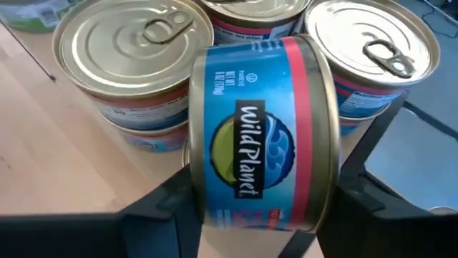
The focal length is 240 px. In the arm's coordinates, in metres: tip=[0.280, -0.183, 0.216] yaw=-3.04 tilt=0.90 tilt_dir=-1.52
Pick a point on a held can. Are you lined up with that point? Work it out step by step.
Held can: pixel (261, 136)
Where the gripper would land if it went straight down: (251, 169)
Error right in the picture ~ -0.004 m
Error up in the picture ~ -0.006 m, after correcting for the viewing angle (in raw pixels, the point is above the landing spot)
Picture right, in the arm's axes = (cos(yaw), sin(yaw)) = (cos(-3.04), sin(-3.04)) = (-0.995, -0.101)
Picture up, in the arm's axes = (-sin(yaw), cos(yaw)) = (0.101, -0.995)
Move = error right * picture right + error up * picture up = -0.004 * (-0.995, -0.101) + (-0.006) * (0.101, -0.995) = (0.003, 0.006) m
New position = tip + move = (0.280, -0.183) + (0.003, 0.006) = (0.283, -0.177) m
Distance to move = sqrt(0.003**2 + 0.006**2) = 0.007 m
Lined up (within 0.02 m)? 0.007 < 0.02, so yes
